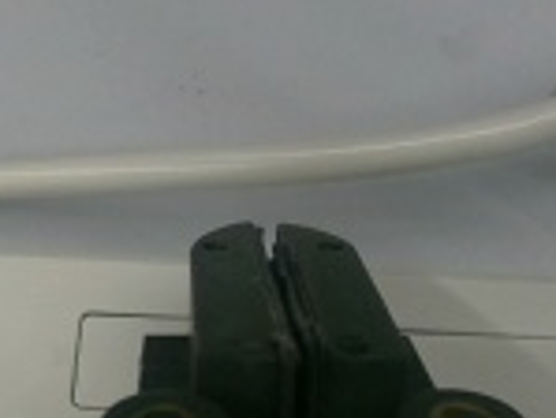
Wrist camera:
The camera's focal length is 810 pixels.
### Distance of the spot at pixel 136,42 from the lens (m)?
0.161

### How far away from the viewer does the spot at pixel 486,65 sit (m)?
0.159

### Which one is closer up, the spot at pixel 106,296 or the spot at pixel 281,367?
spot at pixel 281,367

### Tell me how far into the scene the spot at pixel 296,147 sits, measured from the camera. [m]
0.134

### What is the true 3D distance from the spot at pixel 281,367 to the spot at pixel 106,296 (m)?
0.047

